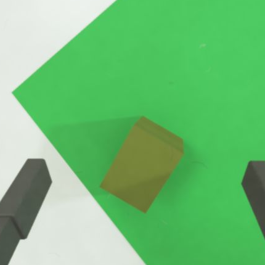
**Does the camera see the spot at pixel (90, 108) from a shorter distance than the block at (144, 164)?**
no

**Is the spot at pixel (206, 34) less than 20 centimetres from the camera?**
yes

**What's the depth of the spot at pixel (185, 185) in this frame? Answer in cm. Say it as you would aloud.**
fifteen centimetres

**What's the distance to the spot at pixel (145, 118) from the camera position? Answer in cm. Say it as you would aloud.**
fourteen centimetres

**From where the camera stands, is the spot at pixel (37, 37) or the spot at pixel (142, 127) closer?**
the spot at pixel (142, 127)

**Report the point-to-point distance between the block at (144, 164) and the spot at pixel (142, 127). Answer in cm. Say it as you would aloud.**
two centimetres

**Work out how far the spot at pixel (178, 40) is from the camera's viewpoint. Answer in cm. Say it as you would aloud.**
thirteen centimetres

